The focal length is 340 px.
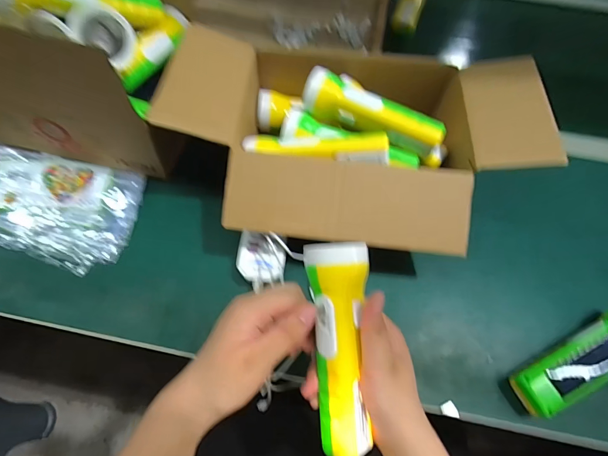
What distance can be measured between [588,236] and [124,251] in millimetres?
644

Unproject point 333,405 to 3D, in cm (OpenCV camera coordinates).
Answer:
(2.3, 13.9, 26.6)

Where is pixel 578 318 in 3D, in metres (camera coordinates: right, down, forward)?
(0.328, 0.108, 0.406)

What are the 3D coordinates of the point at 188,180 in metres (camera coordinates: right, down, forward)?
(-0.160, -0.066, 0.473)

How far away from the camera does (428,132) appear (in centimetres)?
38.6

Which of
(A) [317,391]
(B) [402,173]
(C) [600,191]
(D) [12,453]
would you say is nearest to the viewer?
(A) [317,391]

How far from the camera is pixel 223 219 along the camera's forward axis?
36.4cm

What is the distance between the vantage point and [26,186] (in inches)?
17.80

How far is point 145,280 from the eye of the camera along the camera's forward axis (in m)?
0.416

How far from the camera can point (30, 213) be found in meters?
0.441

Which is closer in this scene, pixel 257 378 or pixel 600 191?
pixel 257 378

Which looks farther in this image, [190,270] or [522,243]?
[522,243]

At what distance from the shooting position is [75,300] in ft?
1.316

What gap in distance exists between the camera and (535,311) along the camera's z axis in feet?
1.353

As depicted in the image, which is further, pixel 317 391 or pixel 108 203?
pixel 108 203

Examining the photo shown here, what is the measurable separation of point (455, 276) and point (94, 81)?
0.458m

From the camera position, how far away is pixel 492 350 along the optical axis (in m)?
0.387

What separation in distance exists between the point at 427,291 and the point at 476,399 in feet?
0.406

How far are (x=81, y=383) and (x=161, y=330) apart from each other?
2.739 feet

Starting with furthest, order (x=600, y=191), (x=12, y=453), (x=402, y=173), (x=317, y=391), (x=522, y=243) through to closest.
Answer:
(x=12, y=453)
(x=600, y=191)
(x=522, y=243)
(x=402, y=173)
(x=317, y=391)

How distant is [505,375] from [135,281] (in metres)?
0.439

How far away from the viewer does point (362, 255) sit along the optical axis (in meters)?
0.283

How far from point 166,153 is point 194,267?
0.487ft
